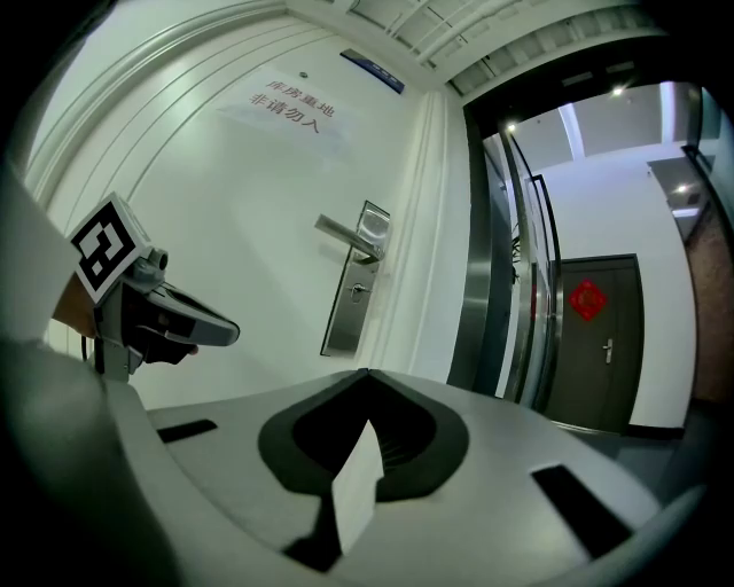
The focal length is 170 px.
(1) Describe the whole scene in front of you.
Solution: A white door with a metal lever handle and a sign in red Chinese characters is close by, and a hand holds a device with a black-and-white square marker in front of it. To the right, past a dark-framed glass opening, a lit hallway leads to a dark door with a red diamond-shaped decoration. A grey gripper part with a black insert fills the bottom of the view.
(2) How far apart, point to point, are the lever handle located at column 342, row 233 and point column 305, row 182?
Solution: 5.9 inches
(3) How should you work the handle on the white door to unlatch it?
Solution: Grip the lever and push it down.
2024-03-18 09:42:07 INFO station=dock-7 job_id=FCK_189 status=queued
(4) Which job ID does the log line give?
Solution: FCK_189
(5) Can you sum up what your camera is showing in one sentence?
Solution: A closed white door with a metal lever handle and red Chinese lettering fills the left of the view, with a hallway and a dark door on the right.
